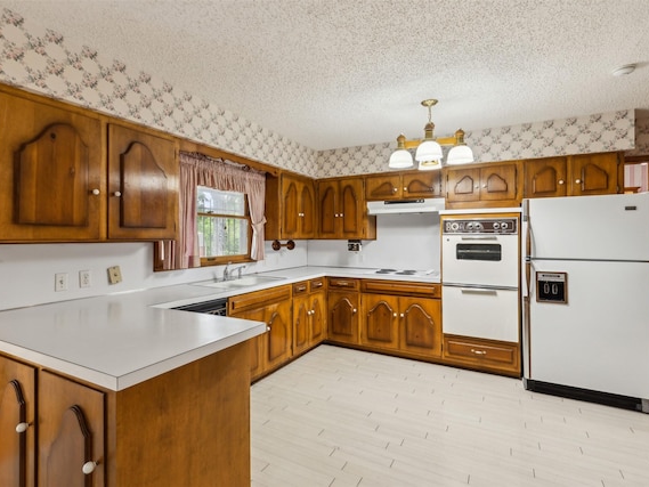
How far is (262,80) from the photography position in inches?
99.7

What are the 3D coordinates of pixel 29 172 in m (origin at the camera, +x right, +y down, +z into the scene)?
(-1.47, -0.35, 1.74)

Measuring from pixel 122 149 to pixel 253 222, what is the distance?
1.69 meters

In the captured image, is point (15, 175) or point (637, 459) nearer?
point (15, 175)

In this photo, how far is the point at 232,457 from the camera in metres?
1.48

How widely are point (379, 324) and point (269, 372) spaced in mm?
1277

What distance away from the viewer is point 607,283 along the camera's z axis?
281 cm

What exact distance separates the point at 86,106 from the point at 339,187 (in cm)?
288

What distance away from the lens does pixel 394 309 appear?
3.78 metres

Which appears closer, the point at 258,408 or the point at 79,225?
the point at 79,225

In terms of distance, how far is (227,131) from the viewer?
3.12m

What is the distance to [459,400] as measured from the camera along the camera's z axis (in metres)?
2.84

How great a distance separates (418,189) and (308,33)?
7.79ft

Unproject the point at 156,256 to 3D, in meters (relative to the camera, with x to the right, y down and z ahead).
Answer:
(-1.31, 0.10, 2.74)

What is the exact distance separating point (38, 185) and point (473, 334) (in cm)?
351

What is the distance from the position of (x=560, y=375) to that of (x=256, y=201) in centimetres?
318

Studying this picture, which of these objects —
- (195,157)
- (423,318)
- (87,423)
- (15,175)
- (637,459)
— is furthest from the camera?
(423,318)

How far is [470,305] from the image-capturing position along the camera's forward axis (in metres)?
3.42

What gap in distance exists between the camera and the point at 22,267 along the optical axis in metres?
1.99

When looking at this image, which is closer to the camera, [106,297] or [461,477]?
[461,477]

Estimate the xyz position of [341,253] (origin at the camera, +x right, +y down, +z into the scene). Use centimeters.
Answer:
(22, 14, 474)

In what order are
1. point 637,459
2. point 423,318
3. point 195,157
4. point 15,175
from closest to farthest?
point 15,175 < point 637,459 < point 195,157 < point 423,318

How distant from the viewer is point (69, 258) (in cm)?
220
